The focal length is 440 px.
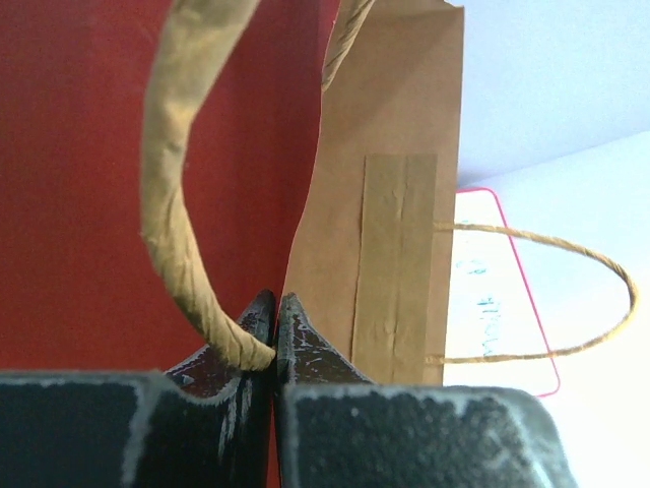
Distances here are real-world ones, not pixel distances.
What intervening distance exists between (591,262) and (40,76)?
875mm

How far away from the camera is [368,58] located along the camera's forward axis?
0.778ft

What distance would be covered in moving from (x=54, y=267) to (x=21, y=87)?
0.292ft

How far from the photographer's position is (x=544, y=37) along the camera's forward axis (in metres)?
0.54

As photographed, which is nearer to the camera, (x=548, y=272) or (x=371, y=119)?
(x=371, y=119)

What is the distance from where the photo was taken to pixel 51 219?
0.21 metres

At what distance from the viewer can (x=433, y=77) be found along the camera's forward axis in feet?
0.77

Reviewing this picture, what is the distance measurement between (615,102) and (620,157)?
157mm

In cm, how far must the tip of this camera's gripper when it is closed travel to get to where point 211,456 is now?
9.7

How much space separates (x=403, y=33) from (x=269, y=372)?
0.20 metres

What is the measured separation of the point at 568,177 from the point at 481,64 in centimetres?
39.4

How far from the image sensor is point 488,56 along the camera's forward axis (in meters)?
0.57

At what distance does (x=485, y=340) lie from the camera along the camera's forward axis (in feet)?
2.69

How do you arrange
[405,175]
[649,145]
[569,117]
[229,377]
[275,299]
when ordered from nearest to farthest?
[229,377] → [275,299] → [405,175] → [569,117] → [649,145]

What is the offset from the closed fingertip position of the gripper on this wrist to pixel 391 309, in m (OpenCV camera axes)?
(0.052, 0.018, 0.097)

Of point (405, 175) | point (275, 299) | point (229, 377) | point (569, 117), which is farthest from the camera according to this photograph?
point (569, 117)

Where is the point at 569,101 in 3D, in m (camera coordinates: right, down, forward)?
(0.367, -0.215, 0.682)

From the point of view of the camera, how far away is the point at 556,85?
639 millimetres

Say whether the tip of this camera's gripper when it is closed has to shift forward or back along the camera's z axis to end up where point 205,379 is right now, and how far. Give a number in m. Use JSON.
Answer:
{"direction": "back", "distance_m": 0.073}

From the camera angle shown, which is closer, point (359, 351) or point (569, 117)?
point (359, 351)

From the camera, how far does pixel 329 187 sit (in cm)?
24.8

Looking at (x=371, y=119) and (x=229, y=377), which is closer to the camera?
(x=229, y=377)

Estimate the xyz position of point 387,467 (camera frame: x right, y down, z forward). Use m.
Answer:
(0.004, 0.015, 0.031)

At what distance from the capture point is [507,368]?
2.652ft

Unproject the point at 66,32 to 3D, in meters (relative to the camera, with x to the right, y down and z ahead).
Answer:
(-0.126, -0.103, 0.204)

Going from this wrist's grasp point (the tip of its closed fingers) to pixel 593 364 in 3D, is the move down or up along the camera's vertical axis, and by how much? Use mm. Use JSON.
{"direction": "down", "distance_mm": 191}

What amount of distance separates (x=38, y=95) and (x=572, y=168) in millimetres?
896
